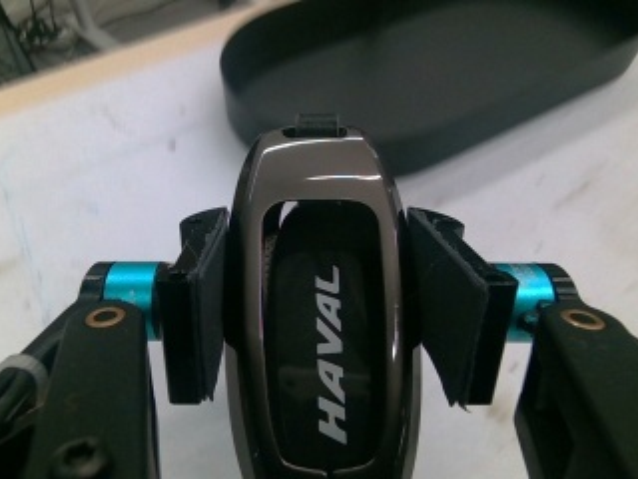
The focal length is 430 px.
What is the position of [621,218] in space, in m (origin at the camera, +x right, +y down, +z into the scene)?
(0.146, -0.010, 0.223)

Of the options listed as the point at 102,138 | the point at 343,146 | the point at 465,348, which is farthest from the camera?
the point at 102,138

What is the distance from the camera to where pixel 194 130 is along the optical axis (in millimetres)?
257

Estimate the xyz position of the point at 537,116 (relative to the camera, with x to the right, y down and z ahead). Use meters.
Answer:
(0.129, -0.073, 0.270)

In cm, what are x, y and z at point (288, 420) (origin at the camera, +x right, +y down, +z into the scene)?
(-0.6, 3.7, 8.8)

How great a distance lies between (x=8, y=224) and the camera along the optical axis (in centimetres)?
20.8

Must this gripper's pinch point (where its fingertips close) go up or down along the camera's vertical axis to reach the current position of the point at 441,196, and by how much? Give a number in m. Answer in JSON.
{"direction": "up", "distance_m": 0.029}

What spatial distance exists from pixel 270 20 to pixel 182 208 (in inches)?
5.87

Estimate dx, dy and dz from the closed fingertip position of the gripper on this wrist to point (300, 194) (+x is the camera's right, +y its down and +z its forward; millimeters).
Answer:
(-3, -18, -17)

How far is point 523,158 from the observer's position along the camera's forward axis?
249 millimetres

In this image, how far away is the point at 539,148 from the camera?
0.255 metres

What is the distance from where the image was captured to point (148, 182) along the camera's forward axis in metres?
0.229

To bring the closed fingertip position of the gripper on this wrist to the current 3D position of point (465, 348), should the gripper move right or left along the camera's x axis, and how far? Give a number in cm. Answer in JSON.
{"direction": "right", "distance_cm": 2.7}

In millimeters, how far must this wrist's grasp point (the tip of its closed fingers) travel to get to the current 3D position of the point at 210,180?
136

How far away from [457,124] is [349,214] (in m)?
0.149

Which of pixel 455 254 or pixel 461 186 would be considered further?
pixel 461 186

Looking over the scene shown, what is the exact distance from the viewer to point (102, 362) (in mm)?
58

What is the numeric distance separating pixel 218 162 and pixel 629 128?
0.784 ft

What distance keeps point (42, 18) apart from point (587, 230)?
1977 mm

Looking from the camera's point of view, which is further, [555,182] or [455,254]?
[555,182]

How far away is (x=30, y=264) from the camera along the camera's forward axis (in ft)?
0.634

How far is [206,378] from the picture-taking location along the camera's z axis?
0.079 m

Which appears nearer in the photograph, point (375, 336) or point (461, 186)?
point (375, 336)

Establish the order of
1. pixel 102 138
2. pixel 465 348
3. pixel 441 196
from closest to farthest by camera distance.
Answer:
pixel 465 348 → pixel 441 196 → pixel 102 138

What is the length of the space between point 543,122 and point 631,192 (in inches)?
2.47

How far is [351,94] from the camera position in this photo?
0.926 feet
